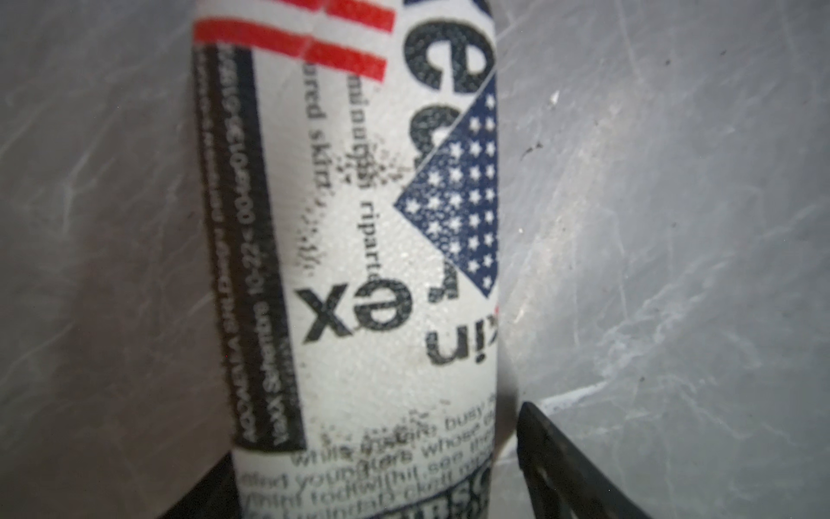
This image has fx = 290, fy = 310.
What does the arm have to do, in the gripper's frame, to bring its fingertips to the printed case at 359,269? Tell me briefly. Looks like 0.3 inches left, 2.4 inches up and 0.7 inches back.
